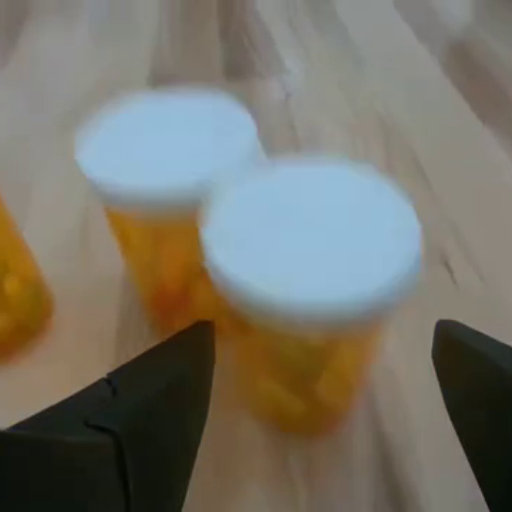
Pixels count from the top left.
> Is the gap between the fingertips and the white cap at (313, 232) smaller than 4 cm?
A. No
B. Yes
B.
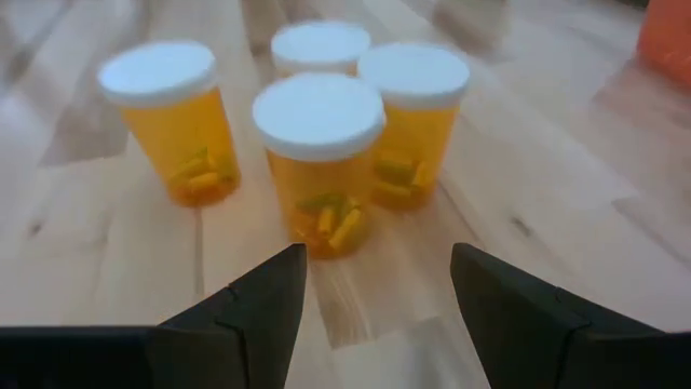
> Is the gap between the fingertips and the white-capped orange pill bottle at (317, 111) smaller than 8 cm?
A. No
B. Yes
B.
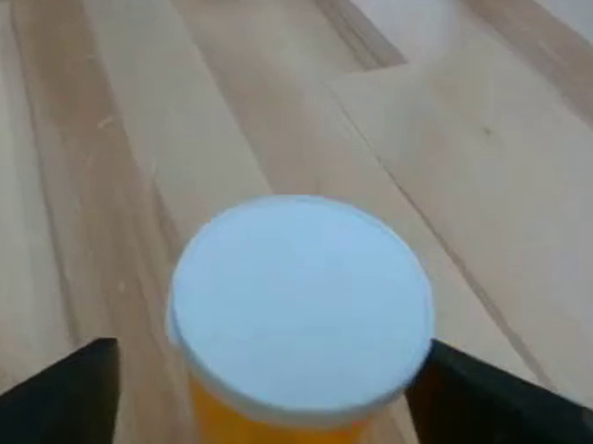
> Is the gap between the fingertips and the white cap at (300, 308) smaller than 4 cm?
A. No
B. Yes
B.
